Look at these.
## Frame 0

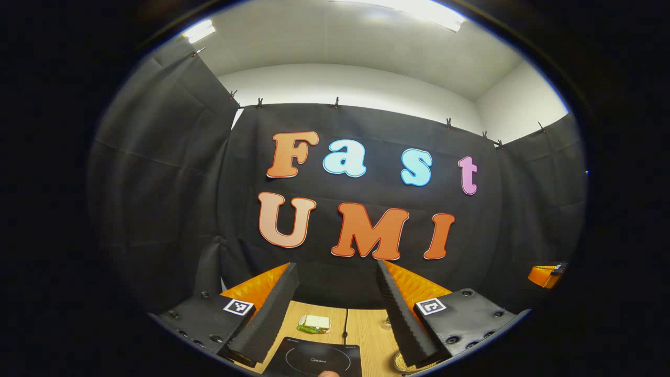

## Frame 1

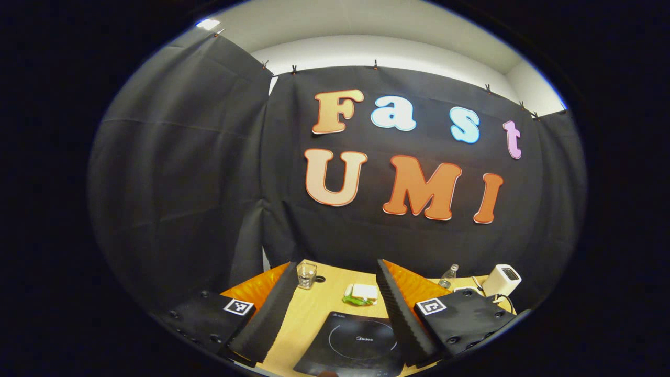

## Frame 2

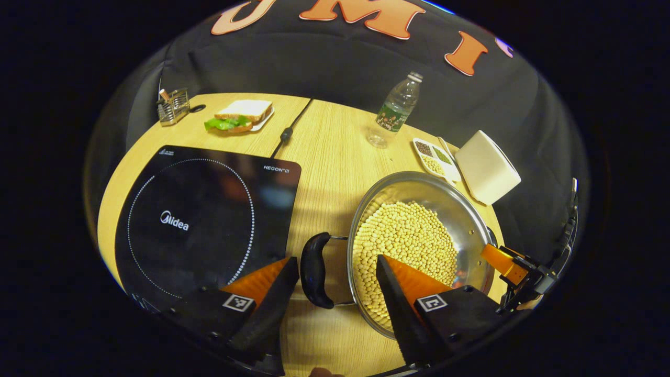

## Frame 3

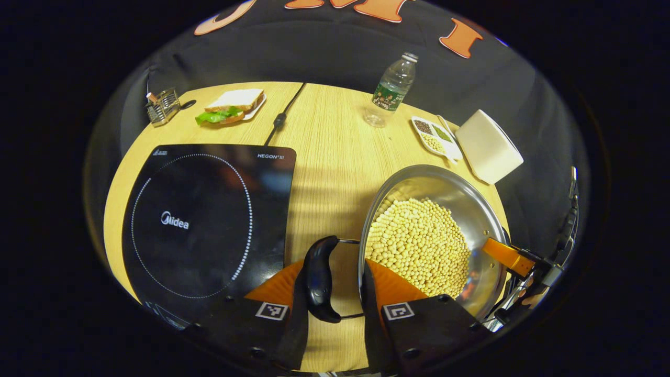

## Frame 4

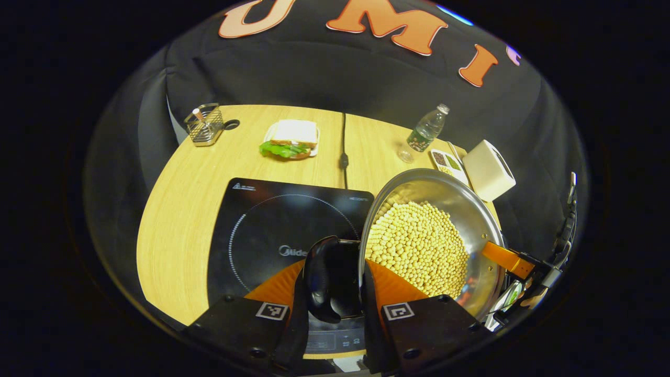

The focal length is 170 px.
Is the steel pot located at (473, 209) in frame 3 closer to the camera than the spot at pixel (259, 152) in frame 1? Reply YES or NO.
YES
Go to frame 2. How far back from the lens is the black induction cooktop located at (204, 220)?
around 5.6 inches
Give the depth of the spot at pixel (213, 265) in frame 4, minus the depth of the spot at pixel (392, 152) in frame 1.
-23.3 inches
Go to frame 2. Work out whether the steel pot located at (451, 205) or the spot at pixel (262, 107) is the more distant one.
the spot at pixel (262, 107)
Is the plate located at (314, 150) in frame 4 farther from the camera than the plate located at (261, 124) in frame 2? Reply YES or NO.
YES
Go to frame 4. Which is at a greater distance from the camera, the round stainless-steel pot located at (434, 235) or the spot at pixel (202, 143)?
the spot at pixel (202, 143)
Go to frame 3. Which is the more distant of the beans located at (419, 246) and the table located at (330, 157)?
the table
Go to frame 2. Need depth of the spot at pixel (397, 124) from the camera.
around 13.2 inches
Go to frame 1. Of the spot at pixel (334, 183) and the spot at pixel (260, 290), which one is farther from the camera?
the spot at pixel (334, 183)
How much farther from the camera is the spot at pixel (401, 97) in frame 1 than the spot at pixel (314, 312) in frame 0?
3.9 inches
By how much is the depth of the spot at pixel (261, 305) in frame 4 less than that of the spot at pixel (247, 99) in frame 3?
8.6 inches
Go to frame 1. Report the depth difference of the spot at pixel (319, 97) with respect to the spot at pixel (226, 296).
around 29.7 inches
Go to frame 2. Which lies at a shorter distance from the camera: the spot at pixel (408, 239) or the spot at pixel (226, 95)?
the spot at pixel (408, 239)
